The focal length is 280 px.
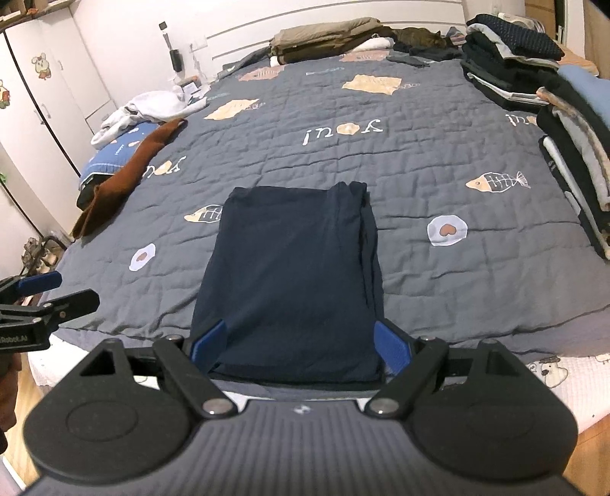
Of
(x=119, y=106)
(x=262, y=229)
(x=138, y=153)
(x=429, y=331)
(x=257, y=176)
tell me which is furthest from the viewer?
(x=119, y=106)

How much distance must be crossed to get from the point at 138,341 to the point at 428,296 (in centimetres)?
43.9

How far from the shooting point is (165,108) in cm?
107.4

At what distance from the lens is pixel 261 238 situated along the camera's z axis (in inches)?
16.83

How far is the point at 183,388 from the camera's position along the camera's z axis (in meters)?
0.061

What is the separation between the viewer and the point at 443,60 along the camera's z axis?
0.930 metres

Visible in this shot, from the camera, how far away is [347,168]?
538 mm

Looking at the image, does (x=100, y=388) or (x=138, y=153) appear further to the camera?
(x=138, y=153)

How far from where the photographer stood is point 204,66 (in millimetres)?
1650

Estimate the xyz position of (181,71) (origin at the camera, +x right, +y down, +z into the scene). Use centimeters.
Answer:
(-91.4, -139.8, 168.3)

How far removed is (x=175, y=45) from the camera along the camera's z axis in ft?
4.966

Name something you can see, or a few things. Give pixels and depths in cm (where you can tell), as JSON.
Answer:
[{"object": "folded navy garment", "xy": [294, 282], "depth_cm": 35.6}, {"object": "white wardrobe", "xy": [38, 95]}]

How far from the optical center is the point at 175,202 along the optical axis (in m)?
0.611

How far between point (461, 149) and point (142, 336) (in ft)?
2.291

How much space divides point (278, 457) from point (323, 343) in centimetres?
27.6

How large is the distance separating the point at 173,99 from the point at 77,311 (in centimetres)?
133.3

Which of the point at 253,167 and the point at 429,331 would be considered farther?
the point at 253,167

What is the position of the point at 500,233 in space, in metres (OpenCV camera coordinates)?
(0.299, -0.033, 0.349)
